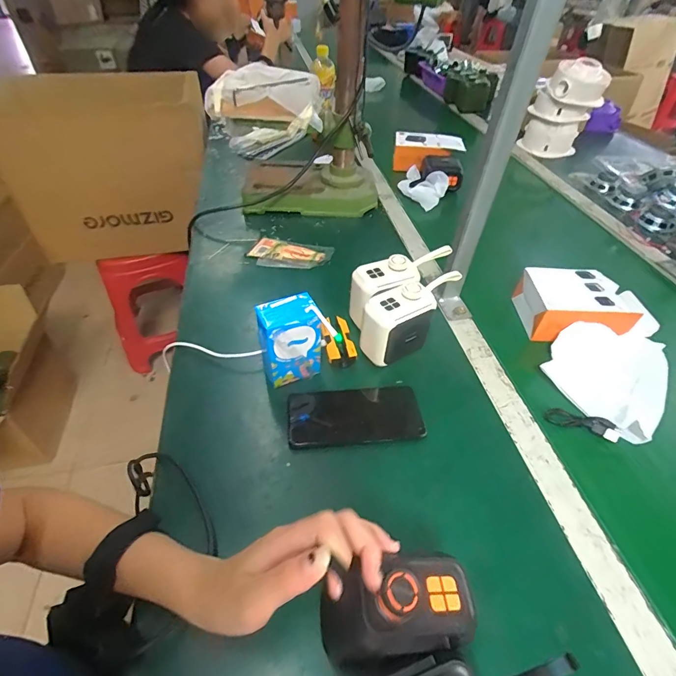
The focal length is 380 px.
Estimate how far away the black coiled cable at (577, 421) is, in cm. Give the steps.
Edges: (543, 415), (619, 436)
True size ≈ 9.5 cm
Size in pixels = √((619 − 543)² + (436 − 415)²) = 79 px
Distance from the camera = focal length × true size / size in pixels = 380 × 9.5 / 79 = 45.7 cm
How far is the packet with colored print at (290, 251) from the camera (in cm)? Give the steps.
Edges: (251, 249), (328, 261)
True size ≈ 14.1 cm
Size in pixels = √((328 − 251)² + (261 − 249)²) = 78 px
Distance from the camera = focal length × true size / size in pixels = 380 × 14.1 / 78 = 68.7 cm
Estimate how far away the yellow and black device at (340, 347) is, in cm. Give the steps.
Edges: (336, 316), (352, 364)
True size ≈ 6.9 cm
Size in pixels = √((352 − 336)² + (364 − 316)²) = 51 px
Distance from the camera = focal length × true size / size in pixels = 380 × 6.9 / 51 = 51.4 cm
